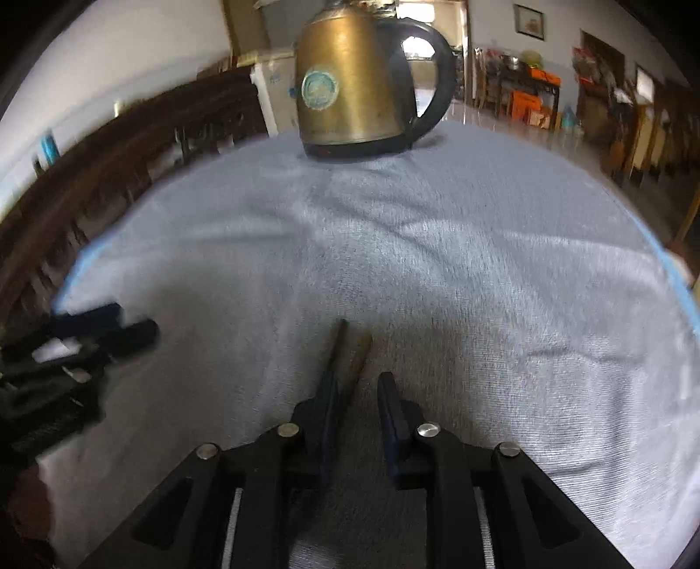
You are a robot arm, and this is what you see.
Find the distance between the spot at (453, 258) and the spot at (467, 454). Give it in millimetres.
117 millimetres
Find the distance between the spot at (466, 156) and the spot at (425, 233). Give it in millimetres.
163 millimetres
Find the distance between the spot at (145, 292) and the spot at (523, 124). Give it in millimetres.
3866 millimetres
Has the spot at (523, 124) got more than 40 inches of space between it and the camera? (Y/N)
Y
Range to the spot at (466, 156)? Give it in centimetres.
24.8 centimetres
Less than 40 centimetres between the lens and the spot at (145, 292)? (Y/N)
Y
